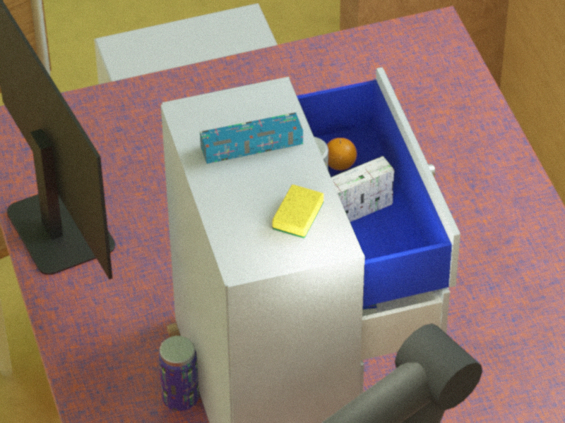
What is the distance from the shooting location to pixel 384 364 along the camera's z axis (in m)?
4.18

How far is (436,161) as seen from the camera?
179.47 inches

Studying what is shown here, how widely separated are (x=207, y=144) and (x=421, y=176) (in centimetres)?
38.4

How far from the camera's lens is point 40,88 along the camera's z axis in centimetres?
413.1

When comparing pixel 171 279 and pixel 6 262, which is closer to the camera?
pixel 171 279

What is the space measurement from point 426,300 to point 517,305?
51.6 centimetres

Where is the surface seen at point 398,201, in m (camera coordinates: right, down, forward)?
(0.212, -0.019, 3.853)

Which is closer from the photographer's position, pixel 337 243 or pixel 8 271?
pixel 337 243

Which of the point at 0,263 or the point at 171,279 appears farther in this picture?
the point at 0,263

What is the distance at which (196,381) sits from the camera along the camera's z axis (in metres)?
4.07

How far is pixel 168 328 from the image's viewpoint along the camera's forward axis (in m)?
4.23

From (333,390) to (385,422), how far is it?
11.10 inches

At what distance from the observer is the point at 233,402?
3.76 meters

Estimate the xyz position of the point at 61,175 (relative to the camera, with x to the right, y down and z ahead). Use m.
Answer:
(-0.443, -0.073, 4.232)

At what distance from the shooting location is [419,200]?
3.76 m

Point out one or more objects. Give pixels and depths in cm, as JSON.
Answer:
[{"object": "block", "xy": [173, 330], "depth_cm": 422.1}, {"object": "sponge", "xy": [298, 211], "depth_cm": 360.4}]

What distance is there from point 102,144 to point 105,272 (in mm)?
507

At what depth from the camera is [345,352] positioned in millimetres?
3745
